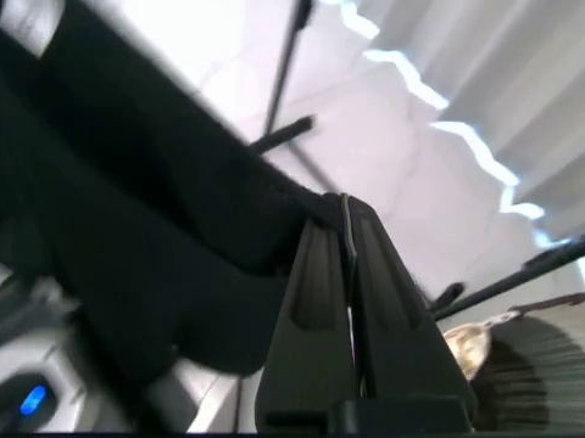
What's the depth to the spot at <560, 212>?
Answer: It's 127.5 cm away.
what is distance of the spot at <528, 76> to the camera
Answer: 117.1 cm or so.
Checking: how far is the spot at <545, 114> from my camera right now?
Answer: The spot at <545, 114> sits about 117.4 cm away.
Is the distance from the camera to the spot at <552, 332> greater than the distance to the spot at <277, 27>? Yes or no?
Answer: No.
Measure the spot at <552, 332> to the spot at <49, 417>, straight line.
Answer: Looks like 92.9 cm.
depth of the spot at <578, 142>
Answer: The depth is 113.0 cm.
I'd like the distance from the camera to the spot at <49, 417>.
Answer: 44.3 cm or so.
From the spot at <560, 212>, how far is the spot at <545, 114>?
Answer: About 33.6 cm.
